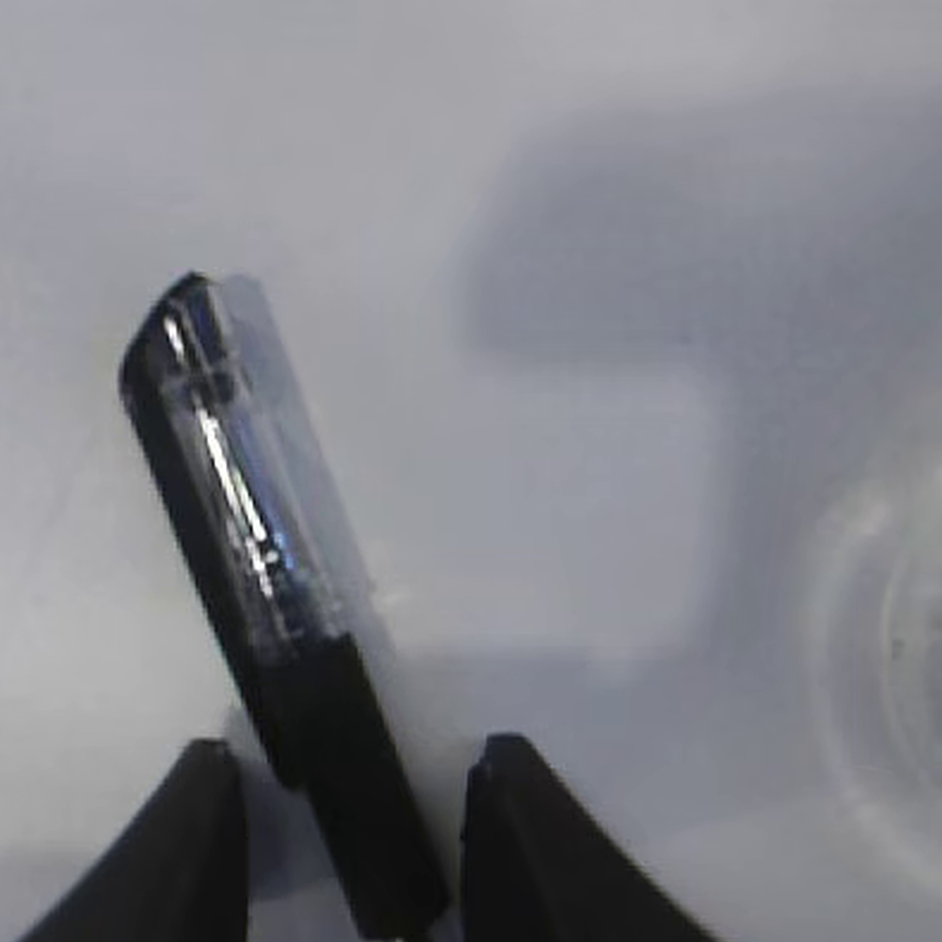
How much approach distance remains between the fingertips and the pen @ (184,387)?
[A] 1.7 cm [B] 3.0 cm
A
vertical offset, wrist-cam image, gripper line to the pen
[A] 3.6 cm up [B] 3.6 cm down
A
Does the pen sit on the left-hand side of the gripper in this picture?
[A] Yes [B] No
A
